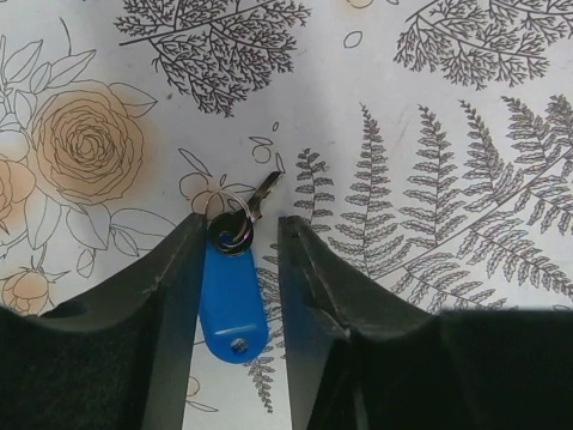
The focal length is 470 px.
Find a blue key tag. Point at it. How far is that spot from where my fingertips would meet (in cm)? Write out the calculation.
Where the fingertips would meet: pixel (238, 227), depth ≈ 14.9 cm
Blue key tag: pixel (232, 318), depth ≈ 15.2 cm
Ahead = object depth − fingertip depth = 15.2 − 14.9 = 0.3 cm
Right of the fingertips ≈ -0.2 cm
Down from the fingertips ≈ 3.0 cm
Distance = √(ahead² + right² + down²) = √(0.3² + (-0.2)² + 3.0²) = 3.0 cm
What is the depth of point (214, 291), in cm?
15.2
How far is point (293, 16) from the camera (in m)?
0.142
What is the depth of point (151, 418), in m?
0.070
